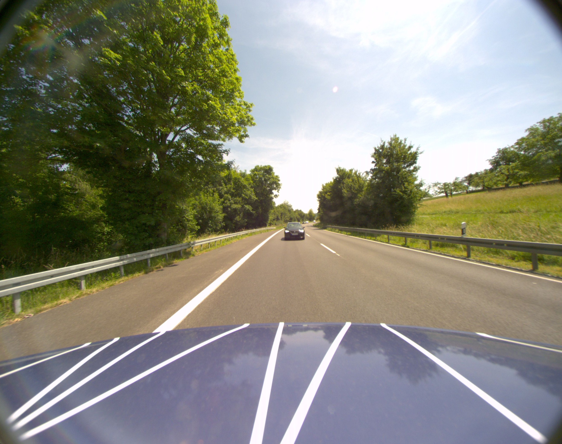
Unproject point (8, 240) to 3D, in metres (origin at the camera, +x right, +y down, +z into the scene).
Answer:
(-13.06, 0.76, 9.43)

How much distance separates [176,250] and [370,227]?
850 inches

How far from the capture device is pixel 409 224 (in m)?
19.2

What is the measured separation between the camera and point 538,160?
105ft

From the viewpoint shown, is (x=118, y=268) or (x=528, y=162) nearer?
(x=118, y=268)

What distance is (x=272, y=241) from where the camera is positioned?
55.0ft

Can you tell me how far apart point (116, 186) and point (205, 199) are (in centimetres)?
2038

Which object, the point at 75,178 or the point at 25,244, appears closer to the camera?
the point at 25,244

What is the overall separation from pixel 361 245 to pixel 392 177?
37.7 feet

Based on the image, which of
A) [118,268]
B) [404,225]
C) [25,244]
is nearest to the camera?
[118,268]

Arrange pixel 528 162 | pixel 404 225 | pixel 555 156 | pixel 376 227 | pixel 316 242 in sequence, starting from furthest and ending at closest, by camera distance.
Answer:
1. pixel 528 162
2. pixel 555 156
3. pixel 376 227
4. pixel 404 225
5. pixel 316 242

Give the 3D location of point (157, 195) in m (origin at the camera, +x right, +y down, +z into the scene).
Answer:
(-7.12, -1.62, 11.26)

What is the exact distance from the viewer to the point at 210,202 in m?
28.8

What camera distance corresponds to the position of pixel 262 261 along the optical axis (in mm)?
8298

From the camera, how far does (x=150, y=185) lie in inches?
382

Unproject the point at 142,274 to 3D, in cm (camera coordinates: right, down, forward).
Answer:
(-546, 194, 769)

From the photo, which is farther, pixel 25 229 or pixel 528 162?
pixel 528 162

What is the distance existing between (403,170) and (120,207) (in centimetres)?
2236

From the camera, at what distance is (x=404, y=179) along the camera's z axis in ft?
66.0

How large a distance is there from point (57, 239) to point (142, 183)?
5355mm

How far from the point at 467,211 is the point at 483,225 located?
14.4 m

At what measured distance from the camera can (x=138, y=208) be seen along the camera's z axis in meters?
10.4

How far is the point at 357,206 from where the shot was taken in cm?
2692
